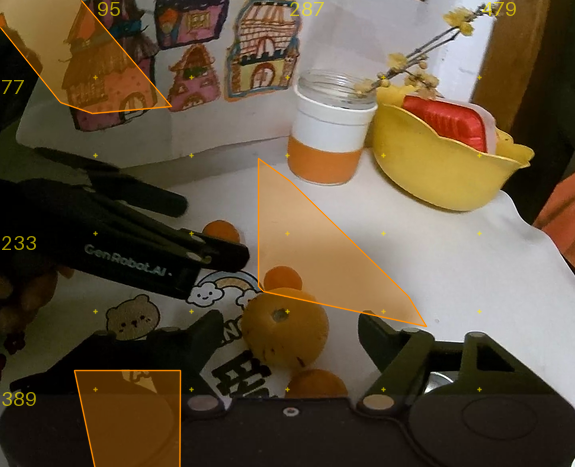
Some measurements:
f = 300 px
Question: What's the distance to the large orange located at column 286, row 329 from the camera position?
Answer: 14 centimetres

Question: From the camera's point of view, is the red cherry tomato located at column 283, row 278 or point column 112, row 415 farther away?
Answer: the red cherry tomato located at column 283, row 278

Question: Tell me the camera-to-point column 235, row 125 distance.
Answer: 27 centimetres

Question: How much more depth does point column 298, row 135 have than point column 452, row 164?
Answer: 4 centimetres

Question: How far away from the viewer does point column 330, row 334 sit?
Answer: 18 centimetres

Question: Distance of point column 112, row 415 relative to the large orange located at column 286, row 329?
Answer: 11 centimetres

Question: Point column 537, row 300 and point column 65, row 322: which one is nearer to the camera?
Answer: point column 65, row 322

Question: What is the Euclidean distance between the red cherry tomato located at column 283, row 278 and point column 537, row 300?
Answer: 27 centimetres

